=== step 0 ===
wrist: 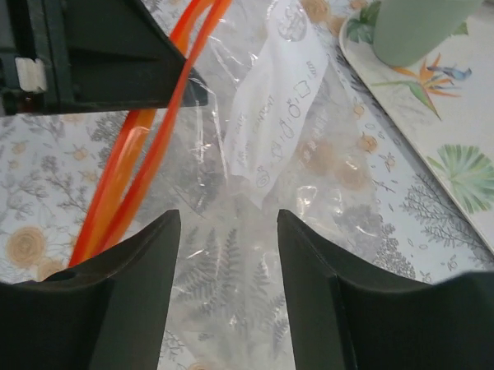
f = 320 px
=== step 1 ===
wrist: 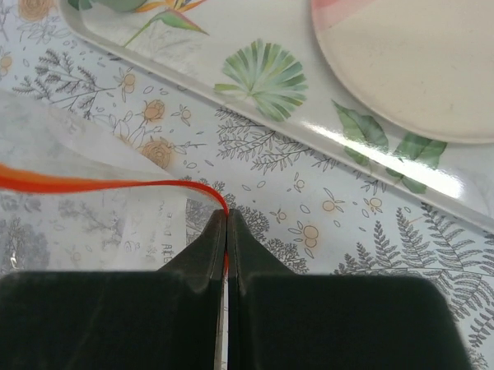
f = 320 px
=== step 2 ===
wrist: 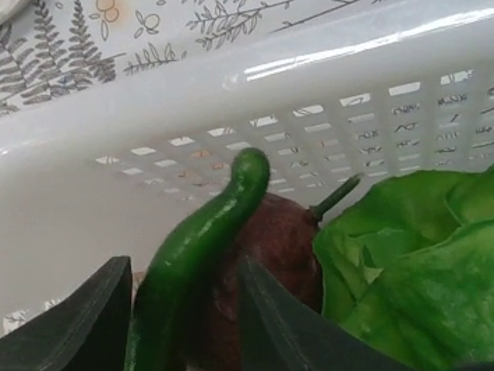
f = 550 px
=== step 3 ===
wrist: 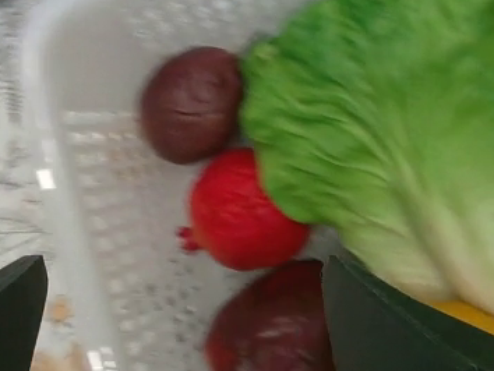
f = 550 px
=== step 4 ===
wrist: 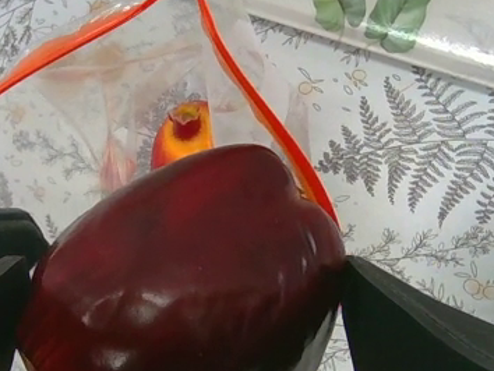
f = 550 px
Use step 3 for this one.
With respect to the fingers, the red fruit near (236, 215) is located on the right.
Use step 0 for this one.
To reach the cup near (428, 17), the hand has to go right.
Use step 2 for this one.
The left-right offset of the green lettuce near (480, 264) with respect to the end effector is 6 centimeters right.
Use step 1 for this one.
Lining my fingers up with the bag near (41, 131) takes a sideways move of 18 centimeters left.
